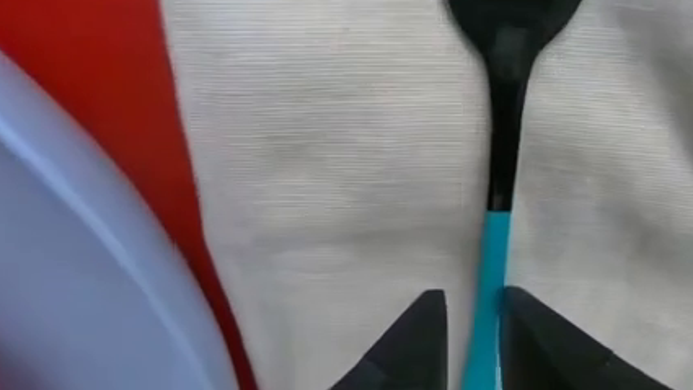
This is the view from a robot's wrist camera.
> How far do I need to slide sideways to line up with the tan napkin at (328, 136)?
Probably 28 mm left.
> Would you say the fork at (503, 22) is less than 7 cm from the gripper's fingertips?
Yep
